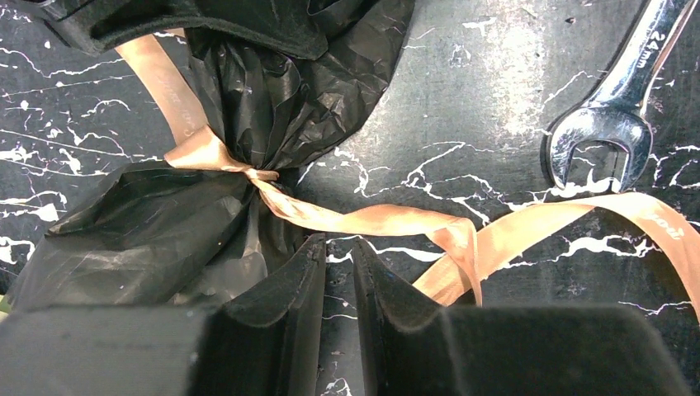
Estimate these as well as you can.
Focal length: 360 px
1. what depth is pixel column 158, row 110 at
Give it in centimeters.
23.6 centimeters
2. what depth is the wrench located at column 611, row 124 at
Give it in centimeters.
18.1 centimeters
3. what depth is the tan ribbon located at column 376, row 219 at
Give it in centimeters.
19.1 centimeters
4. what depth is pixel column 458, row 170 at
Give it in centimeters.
20.5 centimeters
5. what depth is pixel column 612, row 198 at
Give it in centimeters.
18.6 centimeters
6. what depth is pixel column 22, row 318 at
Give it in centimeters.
3.3 centimeters
